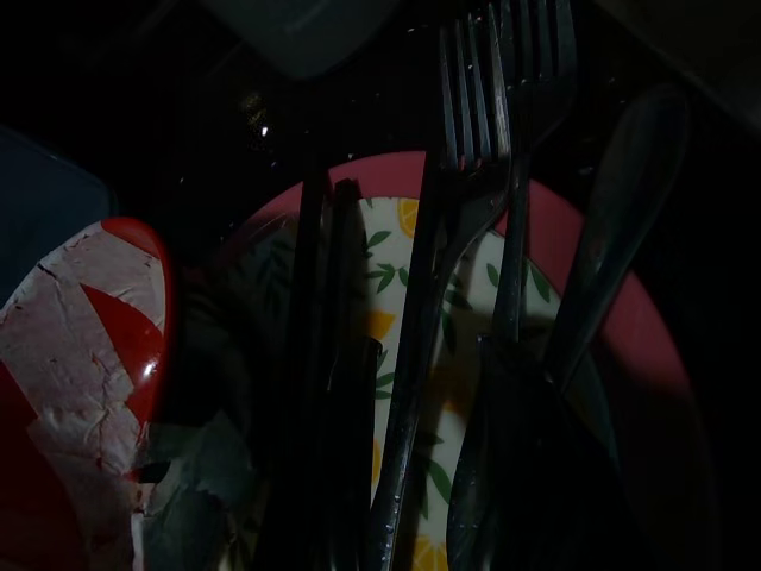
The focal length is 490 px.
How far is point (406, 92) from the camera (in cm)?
21.7
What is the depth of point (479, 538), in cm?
7.4
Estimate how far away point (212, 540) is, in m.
0.121
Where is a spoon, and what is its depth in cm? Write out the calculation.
Location: (618, 202)
Edge pixels: (584, 224), (638, 248)
Size in pixels = sqrt((638 - 584)**2 + (248 - 224)**2) = 59 px
Real size ~ 1.3 cm
Depth = focal length * real size / size in pixels = 490 * 1.3 / 59 = 10.8 cm
